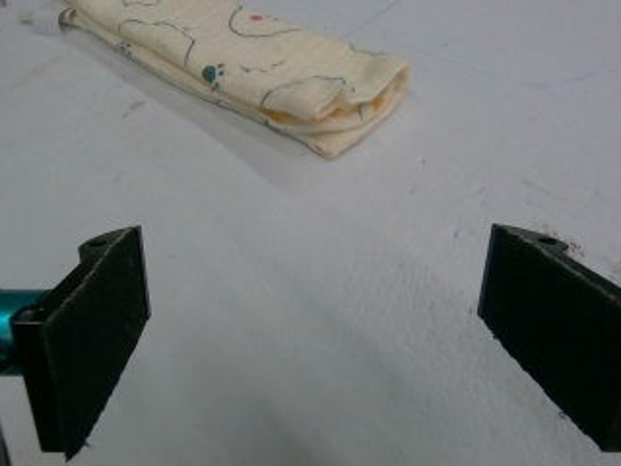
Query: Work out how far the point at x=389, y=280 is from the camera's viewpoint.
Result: Approx. 16.4 centimetres.
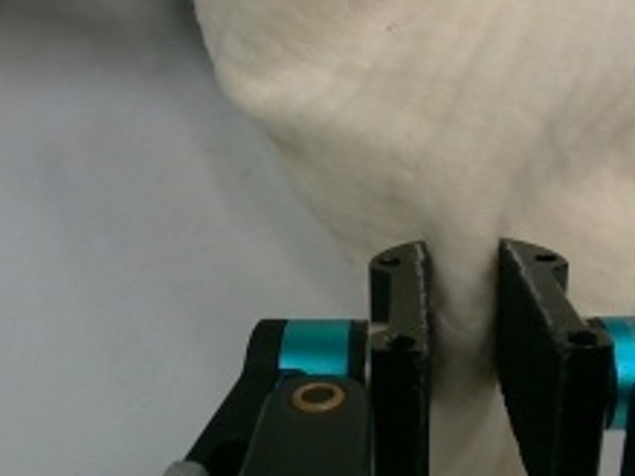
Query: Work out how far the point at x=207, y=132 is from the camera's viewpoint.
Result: Approx. 18.5 centimetres.
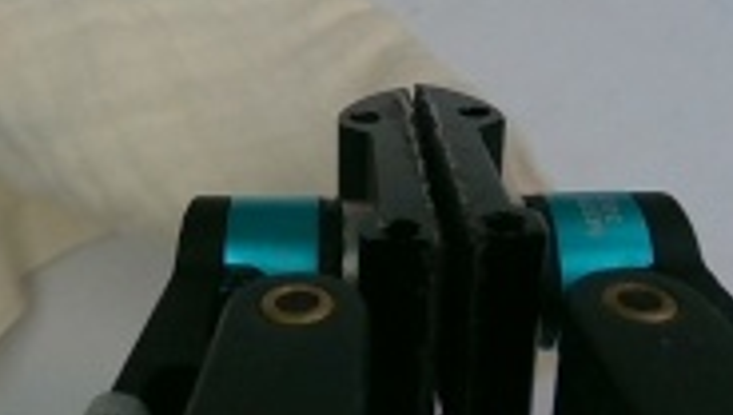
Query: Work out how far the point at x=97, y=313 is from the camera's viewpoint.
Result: Approx. 17.9 centimetres.
